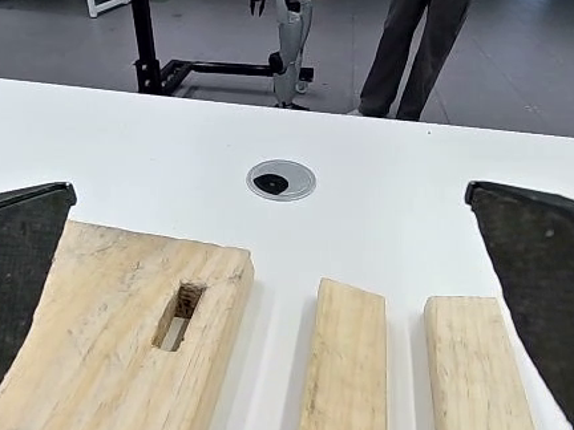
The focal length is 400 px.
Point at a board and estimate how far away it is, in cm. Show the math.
Location: (482, 417)
Endpoints: (432, 385), (518, 376)
Span in pixels = √((518 - 432)² + (385 - 376)²) = 86 px
Actual span ≈ 3.8 cm
Depth = focal length · actual span / span in pixels = 400 · 3.8 / 86 = 17.7 cm
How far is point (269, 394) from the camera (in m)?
0.19
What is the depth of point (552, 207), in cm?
6.8
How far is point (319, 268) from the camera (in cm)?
25.9
